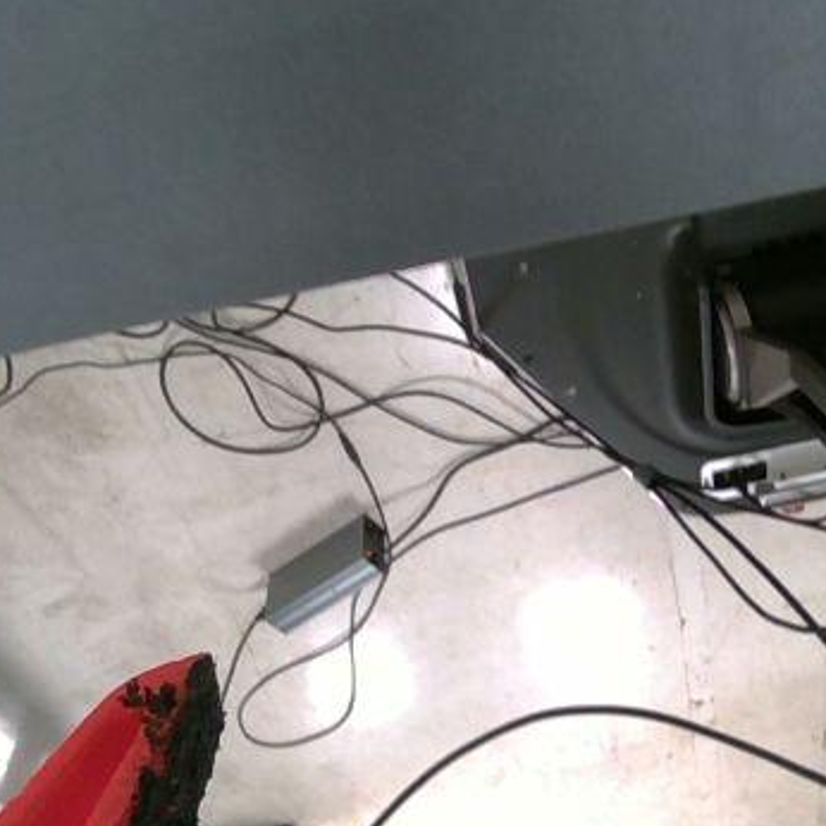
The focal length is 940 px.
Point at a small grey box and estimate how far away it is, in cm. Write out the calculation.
Position in the image: (347, 557)
Edges: (266, 611), (383, 537)
Apparent size = sqrt((383 - 266)^2 + (611 - 537)^2) = 138 px
Actual size ≈ 23.6 cm
Distance = focal length * actual size / apparent size = 940 * 23.6 / 138 = 160.8 cm
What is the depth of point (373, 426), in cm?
143.3
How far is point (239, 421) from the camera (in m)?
1.40
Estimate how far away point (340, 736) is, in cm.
196.9
